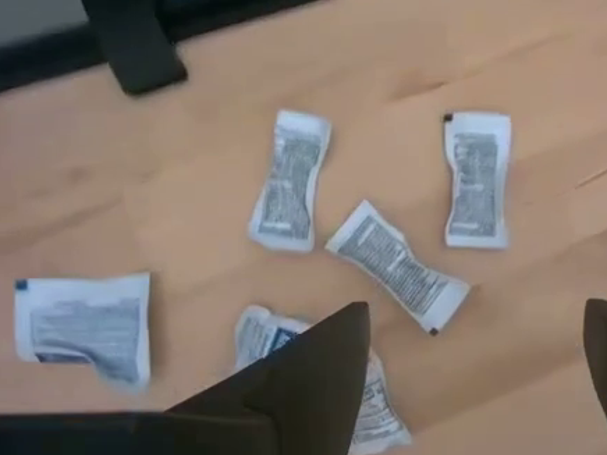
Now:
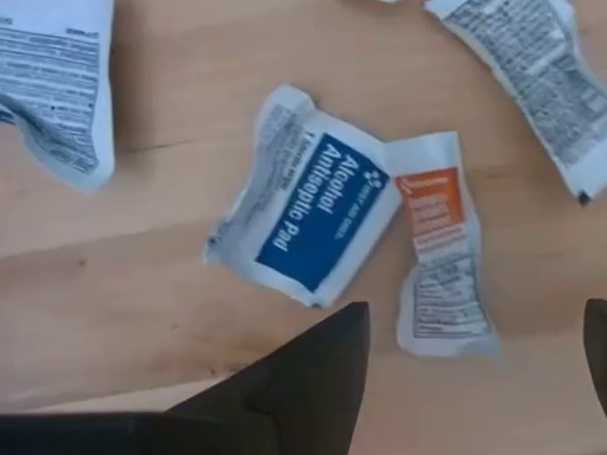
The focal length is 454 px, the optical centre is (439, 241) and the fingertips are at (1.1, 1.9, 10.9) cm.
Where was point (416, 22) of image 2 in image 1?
[322, 257]
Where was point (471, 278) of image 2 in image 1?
[381, 394]
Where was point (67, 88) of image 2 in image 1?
[121, 334]
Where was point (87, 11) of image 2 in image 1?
[132, 288]
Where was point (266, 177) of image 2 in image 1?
[246, 359]
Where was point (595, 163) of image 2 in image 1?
[436, 311]
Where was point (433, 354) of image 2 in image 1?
[369, 453]
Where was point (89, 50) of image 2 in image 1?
[134, 309]
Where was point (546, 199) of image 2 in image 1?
[415, 337]
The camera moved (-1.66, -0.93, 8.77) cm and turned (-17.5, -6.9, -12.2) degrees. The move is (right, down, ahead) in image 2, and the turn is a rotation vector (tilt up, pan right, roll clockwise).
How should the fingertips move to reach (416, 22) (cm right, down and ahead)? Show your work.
In image 1: (322, 257)
Lens distortion: small
Corrected for the turn = (322, 257) rotated by (17.5, 6.9, 12.2) degrees = (389, 97)
Parallax in y = 97 - 22 = 75 px
Pixels from centre = 97 - 241 = -144 px
Depth = (focal length * move down - pixels from centre * move ahead) / parallax = (454 * (-0.93) - (-144) * 8.77) / 75 = (-422.22 - (-1262.88)) / 75 = 840.66 / 75 = 11.2 cm
Right of the camera = (x - centre x) * depth / focal length = (416 - 439) * 11.2 / 454 = -0.6 cm
Down from the camera = (y - centre y) * depth / focal length = (22 - 241) * 11.2 / 454 = -5.4 cm
Offset = (right, down, depth) - fingertips = (-0.6, -5.4, 11.2) - (1.1, 1.9, 10.9) = (-1.7, -7.3, 0.3) cm
Is that point where the fingertips would close? no
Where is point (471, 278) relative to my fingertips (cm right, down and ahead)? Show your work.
In image 1: (381, 394)
Lens distortion: small
Corrected for the turn = (381, 394) rotated by (17.5, 6.9, 12.2) degrees = (423, 241)
Parallax in x = 423 - 471 = -48 px
Pixels from centre = 423 - 439 = -16 px
Depth = (focal length * move right - pixels from centre * move ahead) / parallax = (454 * (-1.66) - (-16) * 8.77) / (-48) = (-753.64 - (-140.32)) / (-48) = -613.32 / (-48) = 12.8 cm
Right of the camera = (x - centre x) * depth / focal length = (471 - 439) * 12.8 / 454 = 0.9 cm
Down from the camera = (y - centre y) * depth / focal length = (278 - 241) * 12.8 / 454 = 1.0 cm
Offset = (right, down, depth) - fingertips = (0.9, 1.0, 12.8) - (1.1, 1.9, 10.9) = (-0.2, -0.9, 1.9) cm
Is that point where the fingertips would close? no
